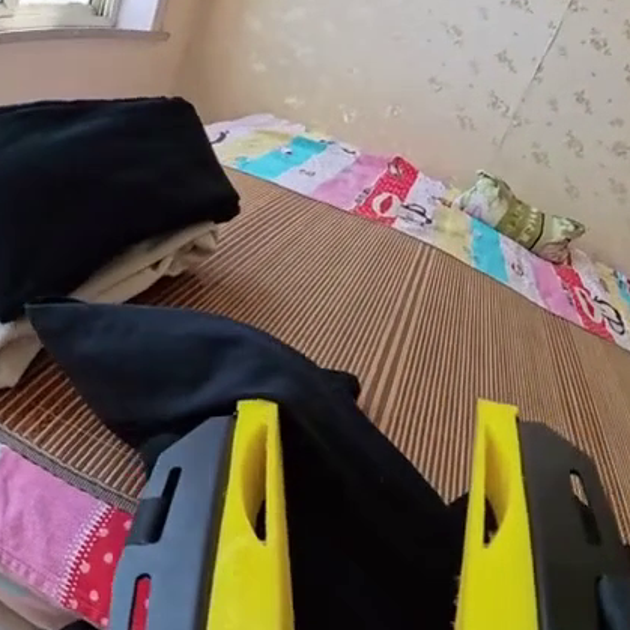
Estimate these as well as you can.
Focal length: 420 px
Depth order question: does the spot at (600, 142) come after the spot at (603, 373) going away from the camera? Return a boolean.
True
Depth order question: does the spot at (26, 378) come after the spot at (373, 127) going away from the camera? Return a boolean.
False
Depth order question: does the spot at (190, 119) come after the spot at (459, 116) going away from the camera? Return a boolean.
False
For this image, determine the depth of the spot at (14, 423). Measure in cm.
41.6 cm
